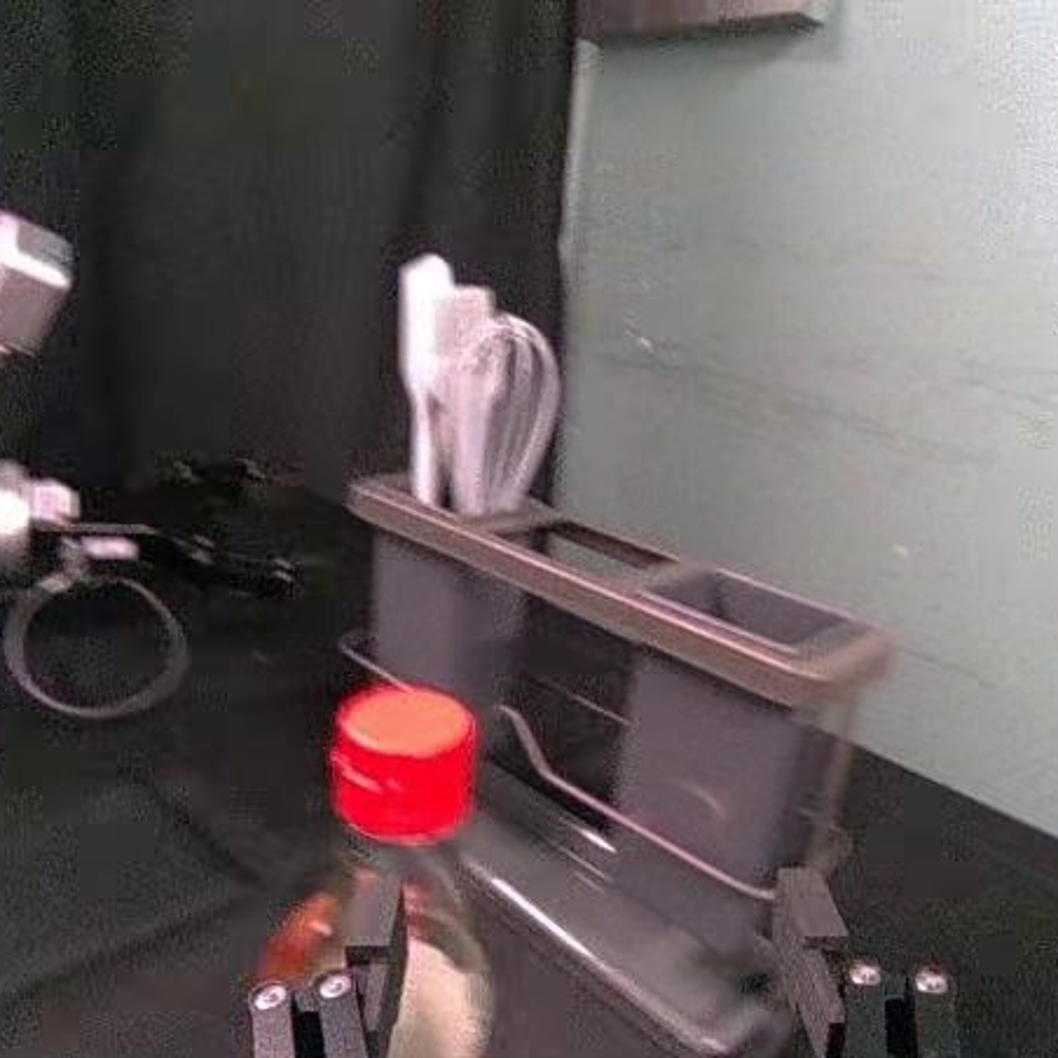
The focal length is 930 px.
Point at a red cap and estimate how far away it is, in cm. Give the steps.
Location: (406, 743)
Endpoints: (395, 842), (407, 690)
Size in the image = √((407 - 395)² + (842 - 690)²) = 152 px
Physical size ≈ 3.4 cm
Distance = focal length × physical size / size in the image = 930 × 3.4 / 152 = 20.8 cm
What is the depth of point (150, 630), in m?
0.608
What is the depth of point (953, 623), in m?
0.804
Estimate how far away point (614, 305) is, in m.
0.997
